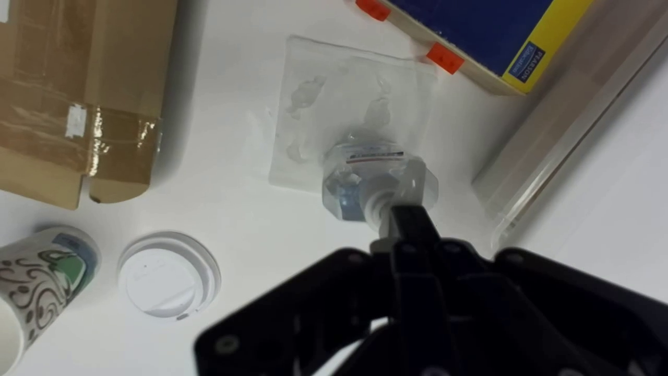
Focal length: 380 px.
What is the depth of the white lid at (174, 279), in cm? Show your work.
Actual size ≈ 8.7 cm
Edges: (127, 250), (210, 302)
Apparent size = √((210 − 127)² + (302 − 250)²) = 98 px
Depth = focal length × actual size / apparent size = 380 × 8.7 / 98 = 33.7 cm
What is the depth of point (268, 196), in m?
0.34
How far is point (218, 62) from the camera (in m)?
0.30
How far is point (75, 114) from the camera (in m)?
0.26
